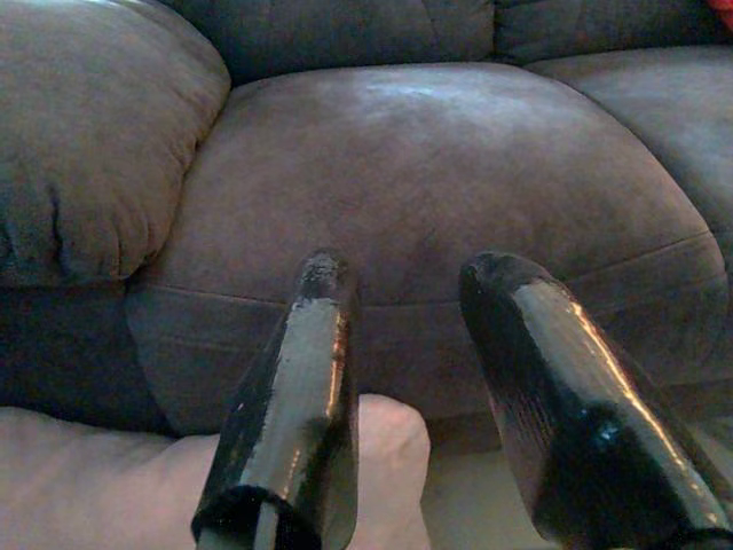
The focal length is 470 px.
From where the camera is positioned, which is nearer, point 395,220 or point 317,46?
point 395,220

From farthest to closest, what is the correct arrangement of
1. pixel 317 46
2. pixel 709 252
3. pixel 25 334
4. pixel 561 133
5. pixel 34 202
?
pixel 317 46 > pixel 561 133 > pixel 709 252 > pixel 25 334 > pixel 34 202

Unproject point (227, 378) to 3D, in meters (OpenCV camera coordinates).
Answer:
(-0.111, 0.092, 0.376)

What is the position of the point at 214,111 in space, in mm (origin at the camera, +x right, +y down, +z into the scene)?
(-178, -185, 552)

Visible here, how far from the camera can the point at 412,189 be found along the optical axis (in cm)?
40.1

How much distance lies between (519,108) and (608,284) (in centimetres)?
22.3

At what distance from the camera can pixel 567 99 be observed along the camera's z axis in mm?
554

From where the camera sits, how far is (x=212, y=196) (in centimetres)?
40.0

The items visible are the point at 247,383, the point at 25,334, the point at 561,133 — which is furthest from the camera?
the point at 561,133

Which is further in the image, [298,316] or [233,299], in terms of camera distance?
[233,299]

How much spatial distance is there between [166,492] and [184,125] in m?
0.32

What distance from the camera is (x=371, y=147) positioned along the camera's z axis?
441mm

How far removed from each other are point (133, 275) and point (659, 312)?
447mm

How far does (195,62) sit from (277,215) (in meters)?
0.32

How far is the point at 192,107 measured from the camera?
48.1cm

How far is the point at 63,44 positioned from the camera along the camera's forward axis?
37.0 centimetres

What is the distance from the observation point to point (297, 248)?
0.37m

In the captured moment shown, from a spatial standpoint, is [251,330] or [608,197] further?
[608,197]

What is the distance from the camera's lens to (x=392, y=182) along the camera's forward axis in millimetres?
407

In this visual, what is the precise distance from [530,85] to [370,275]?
1.253 ft

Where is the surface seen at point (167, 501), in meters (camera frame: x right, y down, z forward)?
(-0.149, 0.180, 0.350)

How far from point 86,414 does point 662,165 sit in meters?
0.61

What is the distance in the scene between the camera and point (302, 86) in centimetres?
60.0
